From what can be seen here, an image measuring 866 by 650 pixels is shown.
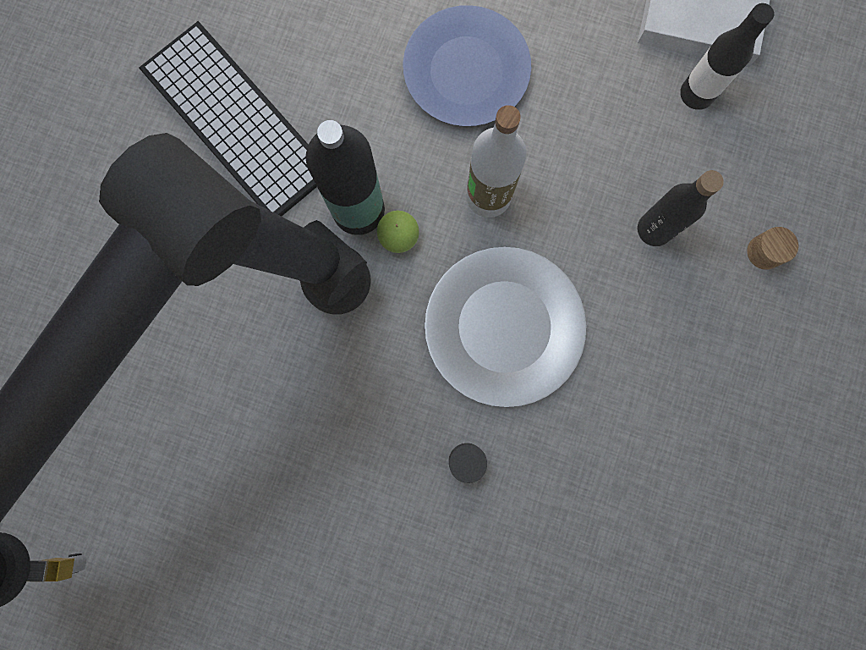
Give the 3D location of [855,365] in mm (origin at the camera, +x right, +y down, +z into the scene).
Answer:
(683, 65, 1088)

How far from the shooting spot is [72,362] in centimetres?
54.8

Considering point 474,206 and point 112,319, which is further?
point 474,206

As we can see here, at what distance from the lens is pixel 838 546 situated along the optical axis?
105.1 centimetres

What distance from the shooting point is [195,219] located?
0.505 meters

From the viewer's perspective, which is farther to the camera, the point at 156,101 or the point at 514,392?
the point at 156,101

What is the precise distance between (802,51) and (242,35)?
38.11 inches

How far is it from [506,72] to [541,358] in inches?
19.35

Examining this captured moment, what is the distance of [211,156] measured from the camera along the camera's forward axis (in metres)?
1.136

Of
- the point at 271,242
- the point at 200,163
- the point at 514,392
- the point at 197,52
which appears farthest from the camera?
the point at 197,52

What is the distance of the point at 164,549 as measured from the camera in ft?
3.452

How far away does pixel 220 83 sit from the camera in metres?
1.136

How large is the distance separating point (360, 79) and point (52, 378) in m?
0.785

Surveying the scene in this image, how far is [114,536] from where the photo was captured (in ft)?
3.462

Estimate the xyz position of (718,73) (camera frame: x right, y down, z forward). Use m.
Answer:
(0.437, -0.385, 1.031)

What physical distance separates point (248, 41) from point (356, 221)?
0.406m

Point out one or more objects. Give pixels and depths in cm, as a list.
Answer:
- bottle (346,177): 87.5 cm
- cylinder (772,248): 106.3 cm

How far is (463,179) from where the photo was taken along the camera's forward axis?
113.1 centimetres
